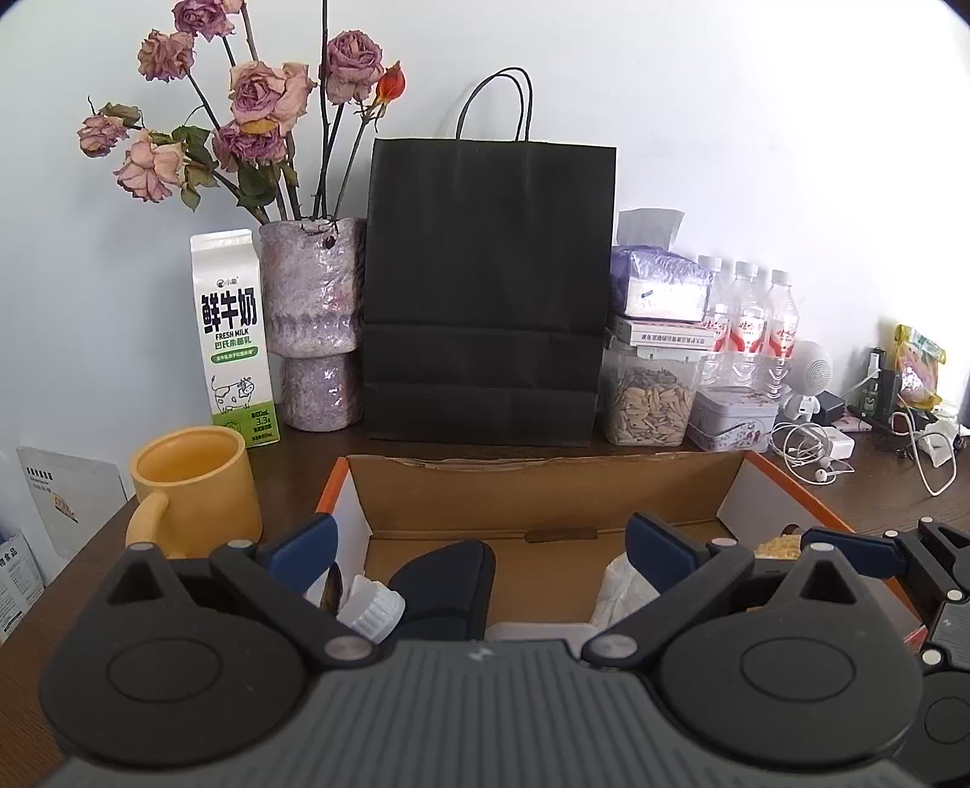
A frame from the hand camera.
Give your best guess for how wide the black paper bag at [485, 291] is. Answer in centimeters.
25.5 centimeters
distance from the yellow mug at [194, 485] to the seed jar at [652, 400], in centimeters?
44.8 centimeters
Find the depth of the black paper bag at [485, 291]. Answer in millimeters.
456 millimeters
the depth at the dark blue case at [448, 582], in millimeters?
227 millimeters
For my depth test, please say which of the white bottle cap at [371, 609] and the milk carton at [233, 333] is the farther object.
The milk carton
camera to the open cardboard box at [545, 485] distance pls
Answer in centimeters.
32.8 centimeters
